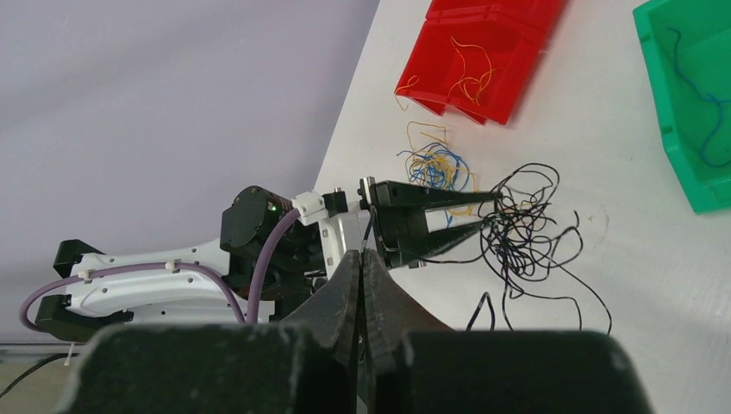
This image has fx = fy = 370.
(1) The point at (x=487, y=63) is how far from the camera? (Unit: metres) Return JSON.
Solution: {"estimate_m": 0.548}
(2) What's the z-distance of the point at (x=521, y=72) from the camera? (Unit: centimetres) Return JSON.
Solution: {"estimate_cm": 46.4}
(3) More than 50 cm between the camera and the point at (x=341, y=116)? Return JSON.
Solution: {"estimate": true}
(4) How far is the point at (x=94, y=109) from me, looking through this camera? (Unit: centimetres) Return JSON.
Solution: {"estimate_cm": 66.8}
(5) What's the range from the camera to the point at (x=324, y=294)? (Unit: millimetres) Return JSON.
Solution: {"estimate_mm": 93}
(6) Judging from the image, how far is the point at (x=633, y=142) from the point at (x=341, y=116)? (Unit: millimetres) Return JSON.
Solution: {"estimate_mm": 593}
